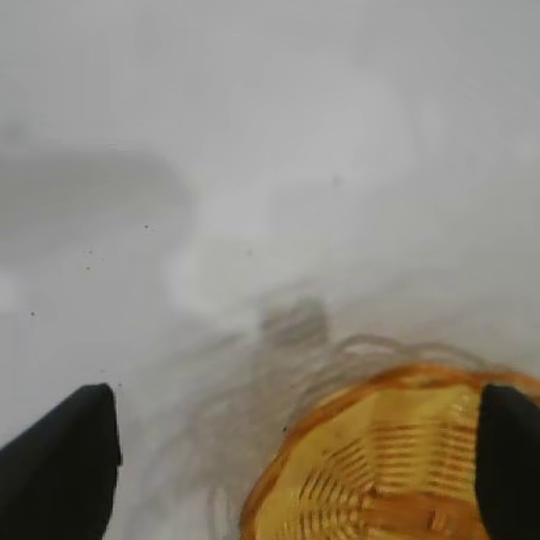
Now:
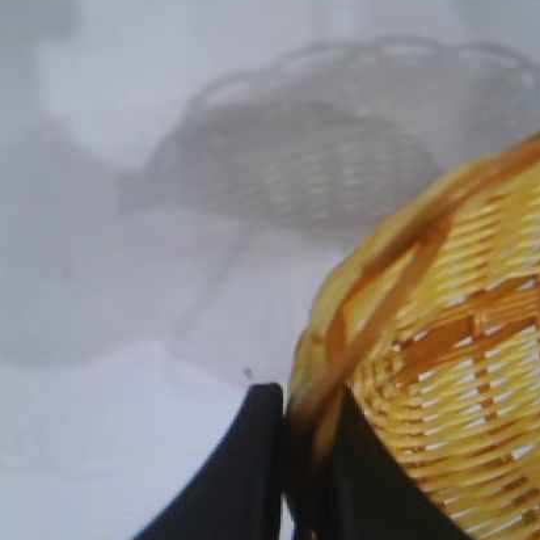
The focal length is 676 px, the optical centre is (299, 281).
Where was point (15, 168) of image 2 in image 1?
[234, 346]
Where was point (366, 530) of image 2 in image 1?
on the gripper
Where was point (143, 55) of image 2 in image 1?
[331, 240]
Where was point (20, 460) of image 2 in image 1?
out of view
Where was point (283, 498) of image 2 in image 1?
on the gripper
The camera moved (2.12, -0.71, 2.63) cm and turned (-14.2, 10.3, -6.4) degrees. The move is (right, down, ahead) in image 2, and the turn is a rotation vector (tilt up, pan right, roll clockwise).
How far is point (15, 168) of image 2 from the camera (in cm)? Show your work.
In image 1: (234, 346)
Lens distortion: small
Corrected for the turn = (234, 346) rotated by (14.2, -10.3, 6.4) degrees = (109, 162)
Shift in x = 109 - 15 = 94 px
Pixels from centre = 109 - 299 = -190 px
Depth = (focal length * move right - pixels from centre * move ahead) / shift = (676 * 2.12 - (-190) * 2.63) / 94 = (1433.12 - (-499.7)) / 94 = 1932.82 / 94 = 20.6 cm
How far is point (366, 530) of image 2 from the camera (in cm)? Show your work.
In image 1: it moves with the camera, so can't triangulate
Depth ≈ 7.6 cm
